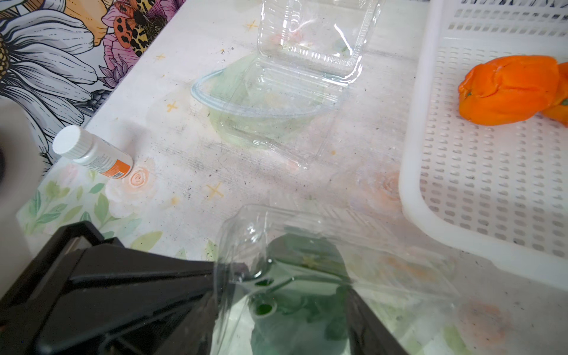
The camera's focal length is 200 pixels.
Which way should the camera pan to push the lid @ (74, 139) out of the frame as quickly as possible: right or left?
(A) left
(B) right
B
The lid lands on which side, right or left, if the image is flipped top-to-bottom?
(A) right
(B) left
B
